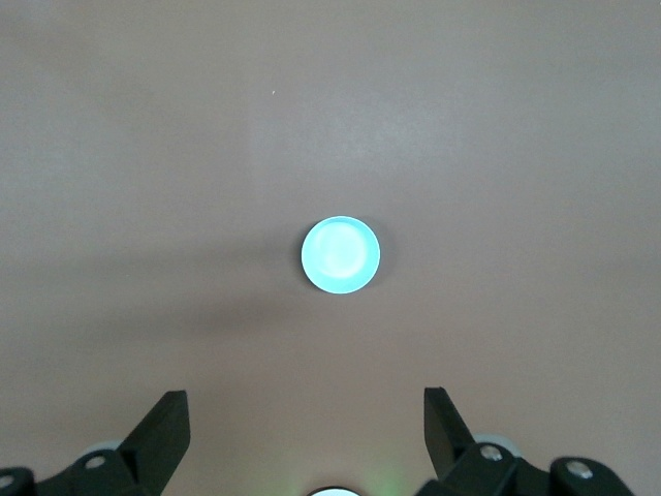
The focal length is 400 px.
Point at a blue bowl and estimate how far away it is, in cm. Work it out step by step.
Position in the image: (339, 254)
Edges: (301, 255), (380, 255)
Span in pixels = 380 - 301 = 79 px
True span: about 12.4 cm
Distance = focal length * true span / span in pixels = 400 * 12.4 / 79 = 62.8 cm
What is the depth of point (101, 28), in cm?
57.8
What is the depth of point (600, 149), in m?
0.644
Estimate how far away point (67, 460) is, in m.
0.672
